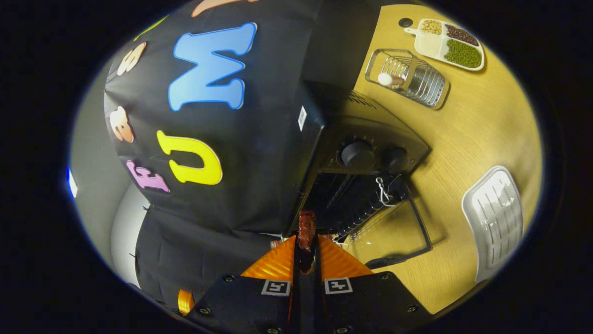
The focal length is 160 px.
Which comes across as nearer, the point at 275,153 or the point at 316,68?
the point at 316,68

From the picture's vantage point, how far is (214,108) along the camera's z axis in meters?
0.435

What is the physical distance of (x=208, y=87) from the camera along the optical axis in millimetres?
377

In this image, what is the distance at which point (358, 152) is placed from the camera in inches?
6.19

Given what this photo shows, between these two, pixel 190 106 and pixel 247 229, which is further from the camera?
pixel 247 229

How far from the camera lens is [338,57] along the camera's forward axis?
1.057ft

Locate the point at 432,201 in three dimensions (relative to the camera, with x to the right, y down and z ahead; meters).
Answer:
(0.216, 0.062, 0.176)

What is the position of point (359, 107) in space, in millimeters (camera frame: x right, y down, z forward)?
(88, -95, 195)

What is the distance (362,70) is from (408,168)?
0.349 meters

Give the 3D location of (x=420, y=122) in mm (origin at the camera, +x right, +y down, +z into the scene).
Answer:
(214, -90, 199)

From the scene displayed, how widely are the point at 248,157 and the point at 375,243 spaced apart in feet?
1.681

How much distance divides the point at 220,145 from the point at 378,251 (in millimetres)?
613

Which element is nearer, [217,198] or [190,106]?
[190,106]

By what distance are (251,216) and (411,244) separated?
0.741 meters

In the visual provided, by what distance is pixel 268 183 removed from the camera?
25.23 inches

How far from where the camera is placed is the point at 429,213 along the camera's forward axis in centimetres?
17.7

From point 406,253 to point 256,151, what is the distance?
555 mm

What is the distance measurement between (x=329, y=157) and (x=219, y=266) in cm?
129.3

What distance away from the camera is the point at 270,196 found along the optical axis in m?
0.686

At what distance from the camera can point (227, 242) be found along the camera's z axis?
831 millimetres

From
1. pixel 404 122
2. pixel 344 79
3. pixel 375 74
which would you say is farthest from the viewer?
pixel 344 79

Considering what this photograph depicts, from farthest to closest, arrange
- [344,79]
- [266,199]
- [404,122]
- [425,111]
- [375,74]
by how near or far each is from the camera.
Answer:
[266,199]
[344,79]
[375,74]
[404,122]
[425,111]

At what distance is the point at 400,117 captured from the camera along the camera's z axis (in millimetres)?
247
